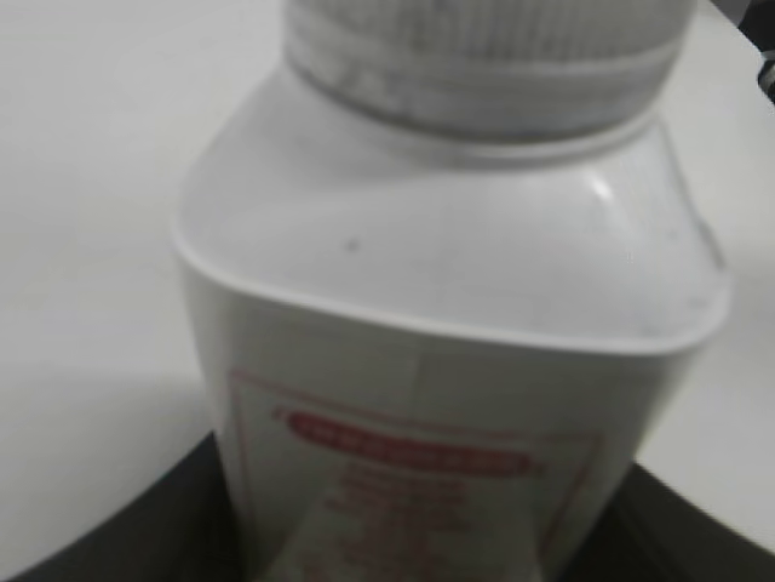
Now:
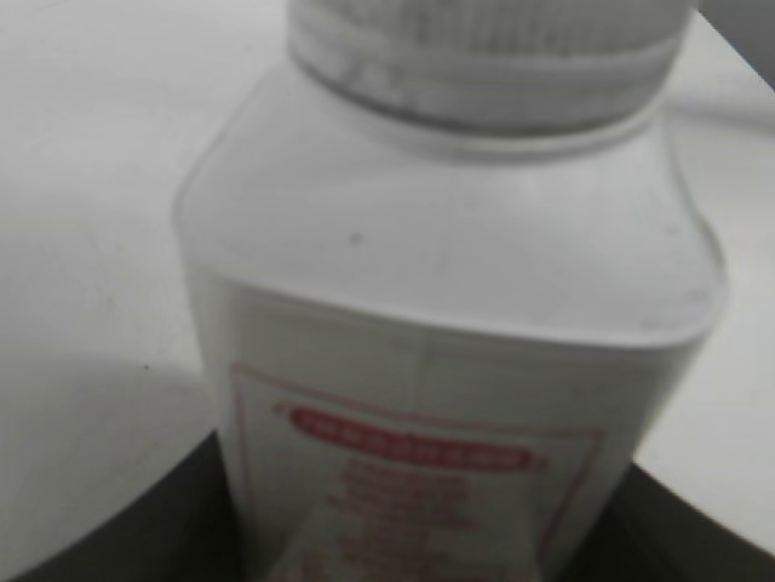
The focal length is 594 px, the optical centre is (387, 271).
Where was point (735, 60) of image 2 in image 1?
out of view
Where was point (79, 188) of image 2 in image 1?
[151, 32]
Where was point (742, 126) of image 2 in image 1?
out of view
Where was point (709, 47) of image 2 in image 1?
out of view
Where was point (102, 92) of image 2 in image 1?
out of view
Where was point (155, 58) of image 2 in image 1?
out of view
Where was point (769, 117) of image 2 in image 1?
out of view
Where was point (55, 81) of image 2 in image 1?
out of view
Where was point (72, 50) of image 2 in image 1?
out of view
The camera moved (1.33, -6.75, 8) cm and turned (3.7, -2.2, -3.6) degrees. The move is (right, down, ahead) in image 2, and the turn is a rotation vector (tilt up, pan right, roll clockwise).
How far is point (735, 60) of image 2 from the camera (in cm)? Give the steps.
Same point in image 1: out of view, so can't triangulate
Estimated depth ≈ 38.0 cm
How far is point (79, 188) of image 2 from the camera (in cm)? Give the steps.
Same point in image 1: (151, 32)
Lens distortion: small
With the camera's turn undone = (151, 32) rotated by (-3.7, 2.2, 3.6) degrees = (196, 65)
Parallax in y = 65 - 188 = -123 px
Pixels from centre = 65 - 271 = -206 px
Depth = (focal length × move down - pixels from centre × move ahead) / parallax = (594 × (-6.75) - (-206) × 8) / (-123) = (-4009.5 - (-1648)) / (-123) = -2361.5 / (-123) = 19.2 cm
